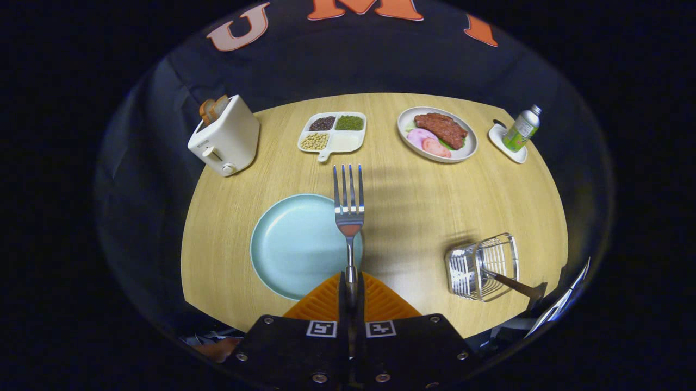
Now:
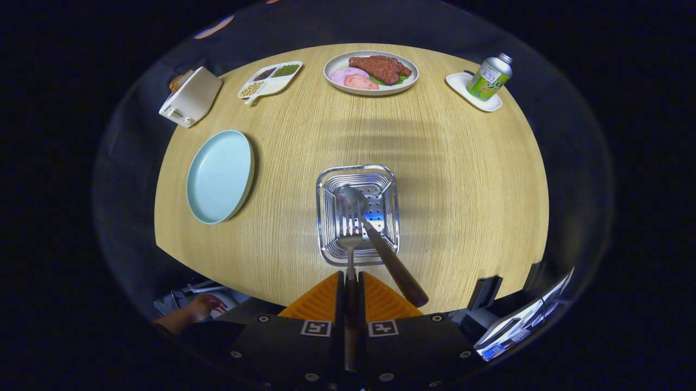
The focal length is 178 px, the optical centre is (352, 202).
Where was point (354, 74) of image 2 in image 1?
[427, 138]
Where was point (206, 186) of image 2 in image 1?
[280, 257]
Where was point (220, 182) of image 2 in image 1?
[305, 254]
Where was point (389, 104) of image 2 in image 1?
[462, 170]
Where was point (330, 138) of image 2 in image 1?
[428, 206]
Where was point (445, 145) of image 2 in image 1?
[504, 201]
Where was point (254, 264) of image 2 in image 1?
hidden
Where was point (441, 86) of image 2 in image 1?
[487, 145]
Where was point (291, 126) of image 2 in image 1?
[384, 193]
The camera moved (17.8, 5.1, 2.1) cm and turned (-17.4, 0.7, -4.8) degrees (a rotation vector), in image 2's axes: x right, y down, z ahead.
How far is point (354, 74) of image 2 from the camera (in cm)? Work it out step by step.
Match in image 1: (427, 138)
Lens distortion: too large to triangulate
Depth by eye ≈ 27.7 cm
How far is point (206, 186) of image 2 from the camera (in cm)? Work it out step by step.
Match in image 1: (280, 257)
Lens distortion: too large to triangulate
Depth by eye ≈ 29.1 cm
